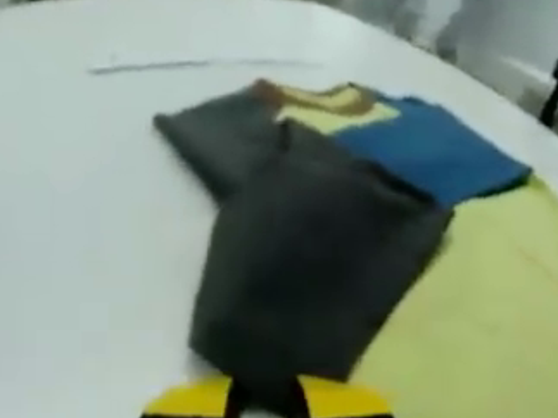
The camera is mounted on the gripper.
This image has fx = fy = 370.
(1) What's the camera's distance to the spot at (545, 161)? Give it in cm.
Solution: Approximately 40.4 centimetres.
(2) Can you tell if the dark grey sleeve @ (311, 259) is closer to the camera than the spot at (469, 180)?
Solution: Yep.
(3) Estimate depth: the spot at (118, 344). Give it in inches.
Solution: Approximately 4.9 inches.
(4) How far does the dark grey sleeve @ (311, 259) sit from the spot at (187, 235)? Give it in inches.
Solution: approx 2.6 inches
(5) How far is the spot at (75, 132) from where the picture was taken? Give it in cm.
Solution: Roughly 23.1 centimetres.
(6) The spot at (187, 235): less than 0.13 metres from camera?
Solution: Nope.
